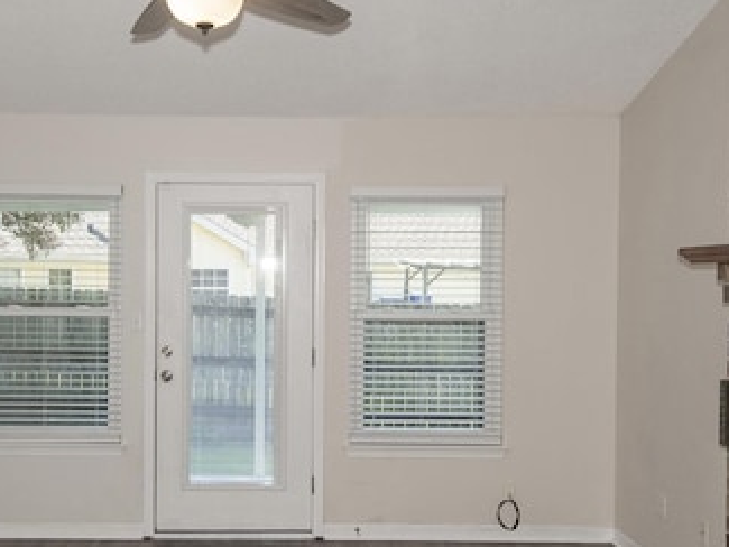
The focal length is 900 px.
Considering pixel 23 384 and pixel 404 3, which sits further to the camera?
pixel 23 384

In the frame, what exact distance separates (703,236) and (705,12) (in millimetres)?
971

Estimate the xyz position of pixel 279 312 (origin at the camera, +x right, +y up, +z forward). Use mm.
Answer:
(-480, -221, 4998)

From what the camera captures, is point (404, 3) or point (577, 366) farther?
point (577, 366)

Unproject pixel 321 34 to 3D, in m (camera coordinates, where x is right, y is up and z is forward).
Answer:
(-0.20, 1.11, 4.21)

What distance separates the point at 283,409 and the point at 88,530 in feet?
4.17

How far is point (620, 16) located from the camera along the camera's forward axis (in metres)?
4.09

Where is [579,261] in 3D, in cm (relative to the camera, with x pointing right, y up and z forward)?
(118, 7, 509)

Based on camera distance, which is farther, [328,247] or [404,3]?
[328,247]

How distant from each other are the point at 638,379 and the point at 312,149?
2115 mm

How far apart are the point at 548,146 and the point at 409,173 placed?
2.57 feet

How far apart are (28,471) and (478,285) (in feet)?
8.89

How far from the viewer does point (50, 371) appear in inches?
193

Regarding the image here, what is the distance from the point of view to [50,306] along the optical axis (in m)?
4.90

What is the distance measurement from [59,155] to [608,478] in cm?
352

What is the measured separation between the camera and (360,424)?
502cm

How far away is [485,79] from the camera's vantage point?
15.2 feet

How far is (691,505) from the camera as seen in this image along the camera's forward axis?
4089 millimetres

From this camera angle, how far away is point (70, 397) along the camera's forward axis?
16.1 ft

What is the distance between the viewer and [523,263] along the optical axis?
5.07 m

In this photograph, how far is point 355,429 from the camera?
5017 millimetres
